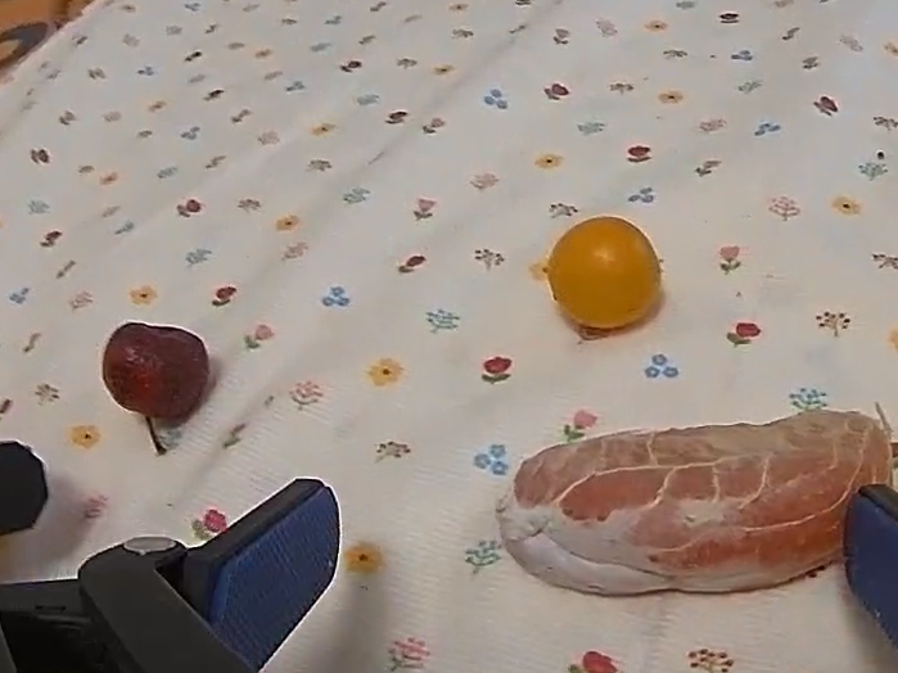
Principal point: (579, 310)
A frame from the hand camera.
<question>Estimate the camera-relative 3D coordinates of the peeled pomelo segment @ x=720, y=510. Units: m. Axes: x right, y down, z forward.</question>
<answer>(0.021, 0.040, 0.154)</answer>
